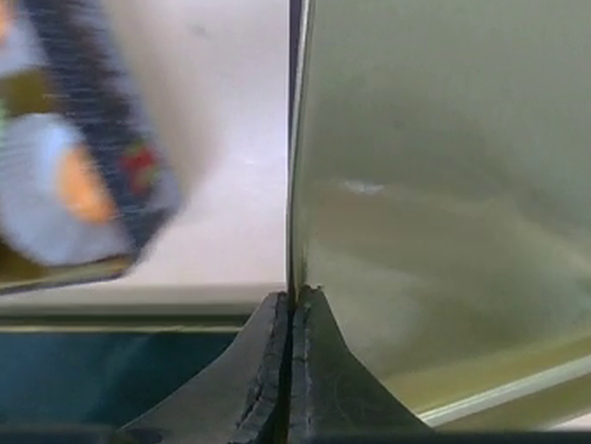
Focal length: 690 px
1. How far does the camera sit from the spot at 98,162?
27.6 centimetres
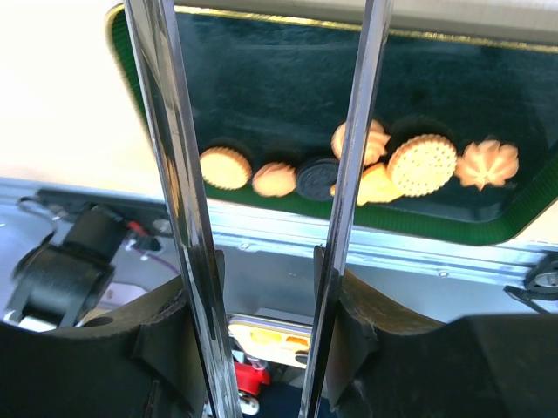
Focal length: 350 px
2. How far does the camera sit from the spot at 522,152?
23.9 centimetres
